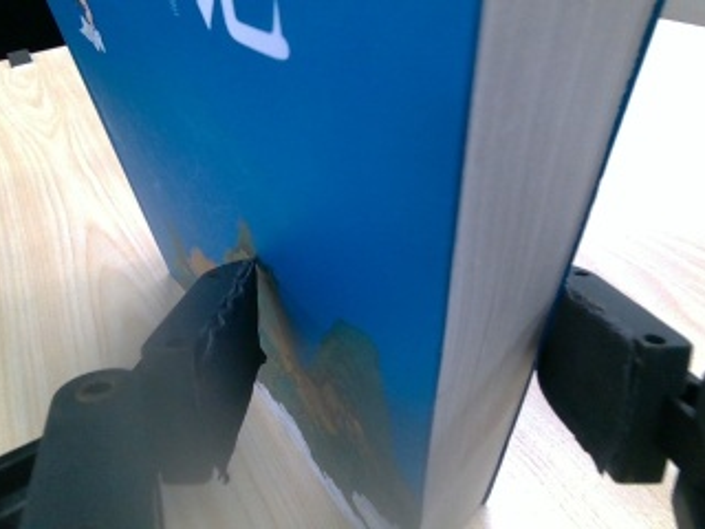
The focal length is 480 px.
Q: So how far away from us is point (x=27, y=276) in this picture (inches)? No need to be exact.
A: About 9 inches
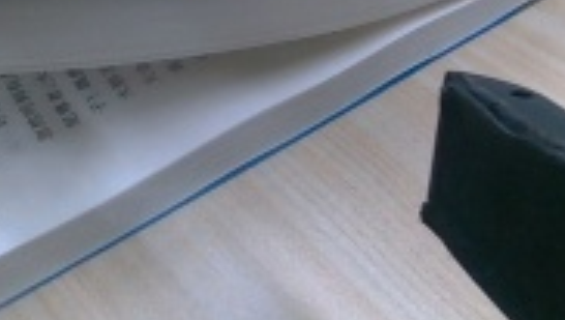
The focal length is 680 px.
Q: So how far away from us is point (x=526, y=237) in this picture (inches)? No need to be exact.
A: About 3 inches
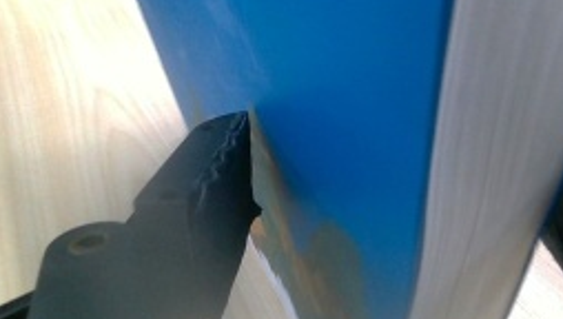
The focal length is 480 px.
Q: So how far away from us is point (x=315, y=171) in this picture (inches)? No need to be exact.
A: About 4 inches
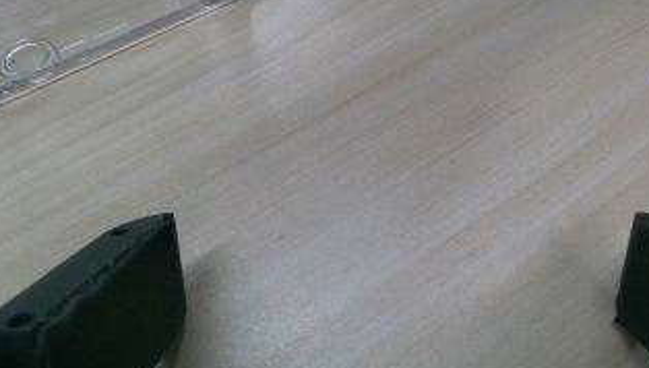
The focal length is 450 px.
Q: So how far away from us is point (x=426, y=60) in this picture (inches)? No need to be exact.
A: About 5 inches
